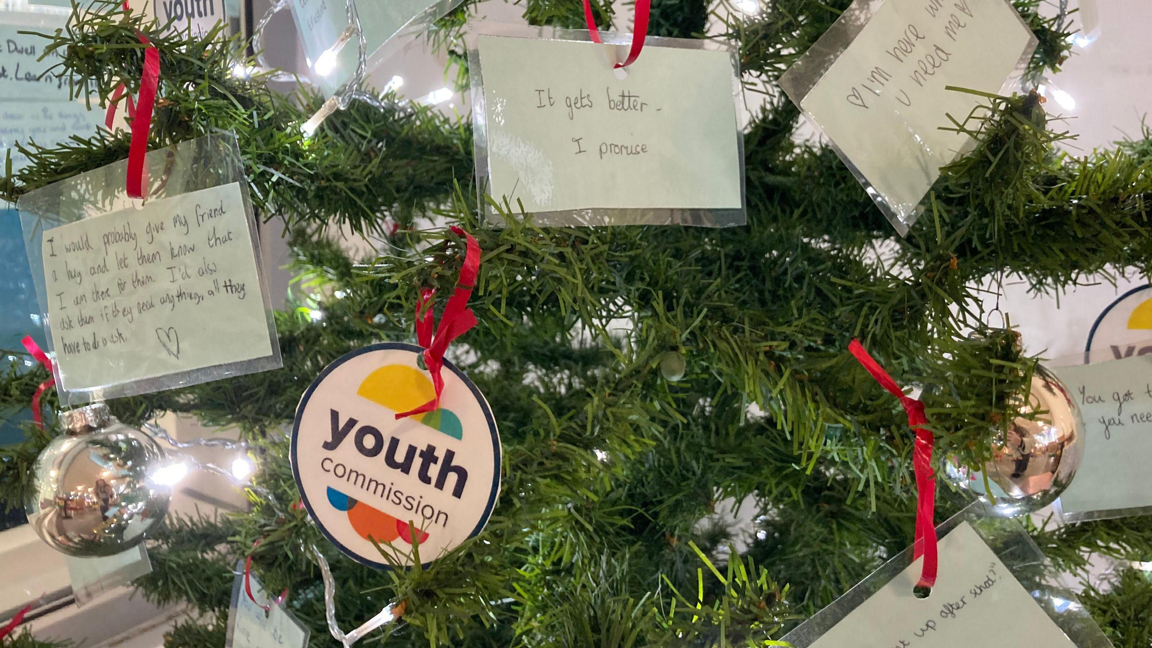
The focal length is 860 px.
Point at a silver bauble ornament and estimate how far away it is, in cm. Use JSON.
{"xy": [97, 485], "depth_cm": 40.0}
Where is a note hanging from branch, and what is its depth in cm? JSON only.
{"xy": [151, 274], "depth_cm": 37.0}
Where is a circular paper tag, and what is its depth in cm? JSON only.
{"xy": [395, 456], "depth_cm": 33.1}
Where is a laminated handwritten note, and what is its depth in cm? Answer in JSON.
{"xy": [607, 128], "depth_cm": 34.6}
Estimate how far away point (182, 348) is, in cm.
36.7
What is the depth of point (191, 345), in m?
0.36
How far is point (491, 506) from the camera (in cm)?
32.8
